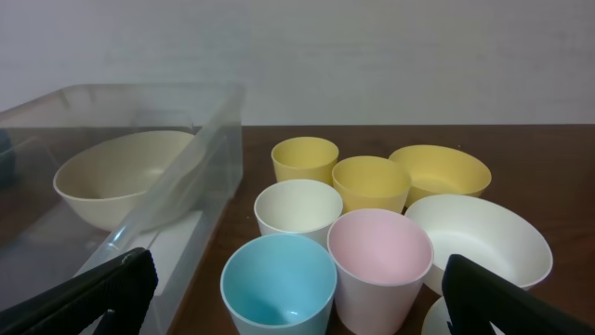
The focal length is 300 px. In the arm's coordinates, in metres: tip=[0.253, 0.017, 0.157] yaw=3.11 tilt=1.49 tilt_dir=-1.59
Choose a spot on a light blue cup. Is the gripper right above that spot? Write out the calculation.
Light blue cup: at (280, 270)
Where the gripper would land: below the picture
Error right in the picture ≈ -0.022 m
Error up in the picture ≈ 0.106 m
Picture right, in the arm's axes = (cos(yaw), sin(yaw)) = (cos(3.11), sin(3.11)) = (-1.000, 0.032)
Picture up, in the arm's axes = (-sin(yaw), cos(yaw)) = (-0.032, -1.000)
Move = error right × picture right + error up × picture up = -0.022 × (-1.000, 0.032) + 0.106 × (-0.032, -1.000) = (0.019, -0.107) m
New position = tip + move = (0.253, 0.017) + (0.019, -0.107) = (0.272, -0.090) m
Distance to move = √(0.019² + (-0.107)²) = 0.109 m
Lined up (within 0.02 m)? 0.109 ≥ 0.02, so no
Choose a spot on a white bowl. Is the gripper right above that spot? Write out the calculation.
White bowl: at (104, 180)
Where the gripper would land: below the picture
Error right in the picture ≈ -0.265 m
Error up in the picture ≈ 0.271 m
Picture right, in the arm's axes = (cos(yaw), sin(yaw)) = (cos(3.11), sin(3.11)) = (-1.000, 0.032)
Picture up, in the arm's axes = (-sin(yaw), cos(yaw)) = (-0.032, -1.000)
Move = error right × picture right + error up × picture up = -0.265 × (-1.000, 0.032) + 0.271 × (-0.032, -1.000) = (0.256, -0.279) m
New position = tip + move = (0.253, 0.017) + (0.256, -0.279) = (0.509, -0.262) m
Distance to move = √(0.256² + (-0.279)²) = 0.379 m
Lined up (within 0.02 m)? 0.379 ≥ 0.02, so no
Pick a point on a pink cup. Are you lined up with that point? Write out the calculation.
Pink cup: at (381, 251)
Where the gripper would land: below the picture
Error right in the picture ≈ 0.064 m
Error up in the picture ≈ 0.127 m
Picture right, in the arm's axes = (cos(yaw), sin(yaw)) = (cos(3.11), sin(3.11)) = (-1.000, 0.032)
Picture up, in the arm's axes = (-sin(yaw), cos(yaw)) = (-0.032, -1.000)
Move = error right × picture right + error up × picture up = 0.064 × (-1.000, 0.032) + 0.127 × (-0.032, -1.000) = (-0.068, -0.125) m
New position = tip + move = (0.253, 0.017) + (-0.068, -0.125) = (0.185, -0.108) m
Distance to move = √((-0.068)² + (-0.125)²) = 0.142 m
Lined up (within 0.02 m)? 0.142 ≥ 0.02, so no
